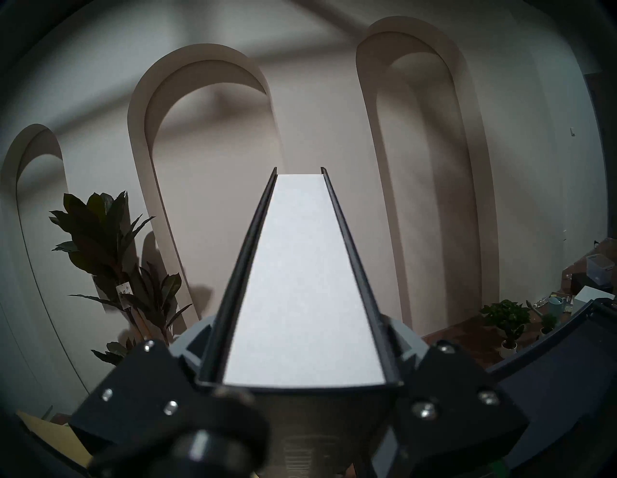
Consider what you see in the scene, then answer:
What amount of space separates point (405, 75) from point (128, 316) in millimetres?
2226

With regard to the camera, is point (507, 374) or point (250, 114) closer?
point (507, 374)

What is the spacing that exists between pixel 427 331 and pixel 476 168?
124.1cm

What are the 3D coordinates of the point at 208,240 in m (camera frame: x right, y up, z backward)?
(-0.584, -0.017, -1.447)

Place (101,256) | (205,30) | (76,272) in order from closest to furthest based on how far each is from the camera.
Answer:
(101,256) → (205,30) → (76,272)

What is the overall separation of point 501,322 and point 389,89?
1.67m

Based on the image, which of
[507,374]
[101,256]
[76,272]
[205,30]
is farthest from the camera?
[76,272]

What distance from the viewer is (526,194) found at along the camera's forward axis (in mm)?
1390

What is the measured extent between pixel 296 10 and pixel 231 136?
811 millimetres

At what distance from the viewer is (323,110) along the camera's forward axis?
1.21m

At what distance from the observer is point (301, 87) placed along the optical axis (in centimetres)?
118.1

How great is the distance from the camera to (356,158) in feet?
4.15

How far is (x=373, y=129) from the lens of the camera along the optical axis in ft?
4.71

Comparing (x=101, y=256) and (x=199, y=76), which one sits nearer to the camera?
(x=101, y=256)

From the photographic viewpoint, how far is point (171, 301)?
4.228 ft

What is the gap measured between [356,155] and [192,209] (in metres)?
1.02

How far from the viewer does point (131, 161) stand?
1.15 metres

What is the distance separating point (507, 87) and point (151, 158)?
95.13 inches

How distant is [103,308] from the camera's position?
49.64 inches

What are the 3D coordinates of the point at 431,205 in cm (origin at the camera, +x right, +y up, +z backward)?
(88.8, 21.8, -154.3)

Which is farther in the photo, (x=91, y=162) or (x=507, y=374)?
(x=91, y=162)

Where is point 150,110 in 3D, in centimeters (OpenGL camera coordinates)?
(-92.7, 77.6, -128.8)

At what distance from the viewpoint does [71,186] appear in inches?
44.24
